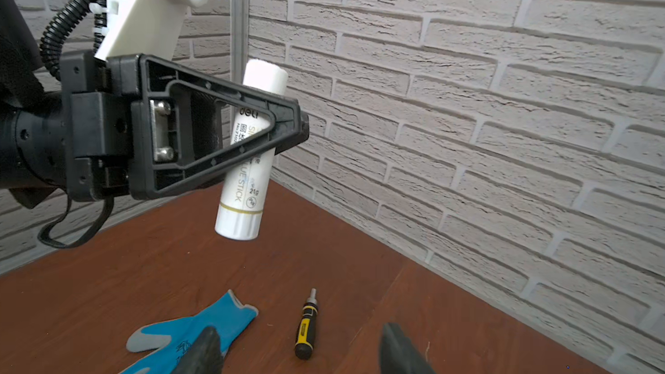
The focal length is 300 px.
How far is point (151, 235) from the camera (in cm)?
64.2
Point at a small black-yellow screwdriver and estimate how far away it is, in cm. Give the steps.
Position in the image: (304, 347)
Edge pixels: (302, 359), (314, 288)
Apparent size = sqrt((314 - 302)^2 + (359 - 288)^2) = 72 px
Actual size: about 11.3 cm
Distance = focal length * actual size / apparent size = 300 * 11.3 / 72 = 47.1 cm
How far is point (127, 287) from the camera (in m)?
0.527
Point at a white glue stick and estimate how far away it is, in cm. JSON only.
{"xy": [247, 179], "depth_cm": 16.1}
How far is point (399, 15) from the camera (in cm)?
56.7
